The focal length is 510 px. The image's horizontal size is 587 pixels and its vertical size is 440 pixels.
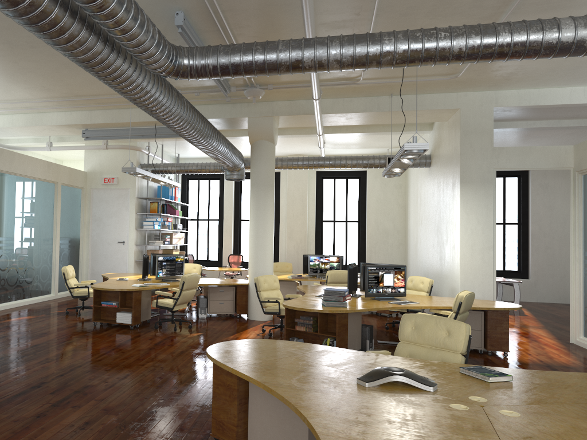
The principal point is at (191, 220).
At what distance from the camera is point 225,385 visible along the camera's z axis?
399cm

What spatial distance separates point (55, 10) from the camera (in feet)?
13.1

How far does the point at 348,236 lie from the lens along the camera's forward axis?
2386cm

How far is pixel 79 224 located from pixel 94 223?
0.41m

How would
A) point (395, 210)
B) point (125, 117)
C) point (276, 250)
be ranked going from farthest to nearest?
1. point (276, 250)
2. point (395, 210)
3. point (125, 117)

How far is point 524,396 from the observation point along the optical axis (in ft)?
10.3

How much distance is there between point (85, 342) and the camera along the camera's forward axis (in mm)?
7918

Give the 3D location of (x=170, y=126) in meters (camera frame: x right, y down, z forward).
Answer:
(-0.32, -1.40, 7.62)

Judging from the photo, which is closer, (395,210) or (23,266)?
(23,266)

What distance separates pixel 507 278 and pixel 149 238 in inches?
409

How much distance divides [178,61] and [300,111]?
17.4ft

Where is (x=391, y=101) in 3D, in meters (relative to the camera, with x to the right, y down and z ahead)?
(3.77, -2.25, 9.62)

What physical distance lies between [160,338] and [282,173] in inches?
393

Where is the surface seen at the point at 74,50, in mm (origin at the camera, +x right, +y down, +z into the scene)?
(-1063, -1535, 4592)

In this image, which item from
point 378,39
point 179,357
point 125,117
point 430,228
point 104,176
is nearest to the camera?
point 378,39

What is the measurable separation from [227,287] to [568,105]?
23.1ft

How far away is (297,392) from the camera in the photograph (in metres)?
3.09

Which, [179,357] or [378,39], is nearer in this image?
[378,39]

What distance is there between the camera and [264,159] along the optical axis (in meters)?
10.5

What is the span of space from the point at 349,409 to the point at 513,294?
49.3ft

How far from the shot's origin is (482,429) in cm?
254

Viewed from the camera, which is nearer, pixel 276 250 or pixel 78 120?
pixel 78 120

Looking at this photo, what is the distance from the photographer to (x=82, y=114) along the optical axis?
11317 mm
